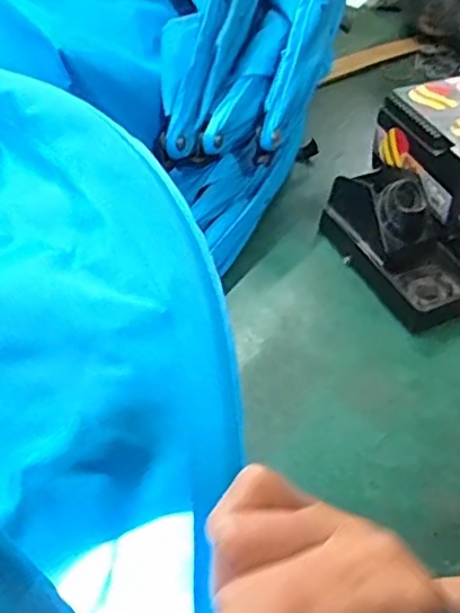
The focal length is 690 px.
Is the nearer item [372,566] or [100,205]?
[372,566]

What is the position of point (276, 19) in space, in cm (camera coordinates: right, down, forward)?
(4.1, -24.0, 60.6)

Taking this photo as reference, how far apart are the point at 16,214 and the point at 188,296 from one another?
112 mm

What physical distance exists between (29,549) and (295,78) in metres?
0.440

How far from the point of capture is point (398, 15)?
835 mm

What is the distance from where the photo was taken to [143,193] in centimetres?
39.5

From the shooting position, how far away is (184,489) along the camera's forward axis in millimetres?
329

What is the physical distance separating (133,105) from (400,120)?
0.770ft

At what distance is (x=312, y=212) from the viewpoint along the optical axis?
2.124 feet

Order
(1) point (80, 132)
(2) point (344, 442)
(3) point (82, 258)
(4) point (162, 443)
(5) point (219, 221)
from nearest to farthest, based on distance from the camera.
(4) point (162, 443)
(3) point (82, 258)
(1) point (80, 132)
(2) point (344, 442)
(5) point (219, 221)

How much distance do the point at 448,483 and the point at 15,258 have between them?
1.009 feet

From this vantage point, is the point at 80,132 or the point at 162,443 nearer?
the point at 162,443

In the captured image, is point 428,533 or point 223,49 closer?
point 428,533

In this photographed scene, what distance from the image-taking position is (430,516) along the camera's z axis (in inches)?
17.29

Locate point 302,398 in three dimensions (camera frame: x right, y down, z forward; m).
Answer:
(0.054, 0.069, 0.506)

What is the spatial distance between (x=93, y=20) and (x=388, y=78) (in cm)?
37.3

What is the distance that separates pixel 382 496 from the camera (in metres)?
0.451

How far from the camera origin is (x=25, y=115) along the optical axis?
429 millimetres

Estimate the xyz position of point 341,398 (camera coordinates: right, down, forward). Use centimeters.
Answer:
(8.3, 6.9, 50.5)

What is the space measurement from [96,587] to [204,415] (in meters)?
0.095

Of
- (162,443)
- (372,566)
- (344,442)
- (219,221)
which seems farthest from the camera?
(219,221)

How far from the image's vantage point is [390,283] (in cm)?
55.4

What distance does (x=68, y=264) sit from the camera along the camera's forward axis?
0.374 meters
